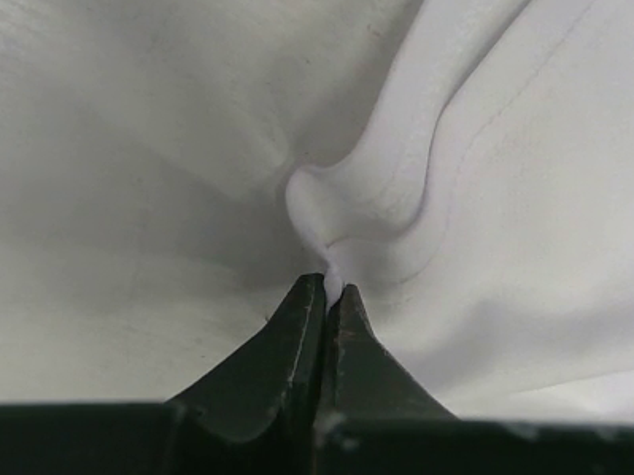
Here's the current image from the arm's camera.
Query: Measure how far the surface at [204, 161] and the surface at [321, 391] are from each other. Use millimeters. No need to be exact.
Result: 61 millimetres
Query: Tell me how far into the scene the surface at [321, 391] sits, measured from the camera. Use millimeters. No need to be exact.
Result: 88 millimetres
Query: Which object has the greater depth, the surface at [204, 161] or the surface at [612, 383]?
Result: The surface at [612, 383]
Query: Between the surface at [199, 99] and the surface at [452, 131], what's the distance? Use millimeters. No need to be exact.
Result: 58 millimetres
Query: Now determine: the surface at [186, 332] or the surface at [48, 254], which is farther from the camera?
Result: The surface at [186, 332]
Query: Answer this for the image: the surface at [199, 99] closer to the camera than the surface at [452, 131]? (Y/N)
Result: Y
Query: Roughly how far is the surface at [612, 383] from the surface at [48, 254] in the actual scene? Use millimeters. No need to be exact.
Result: 193 millimetres
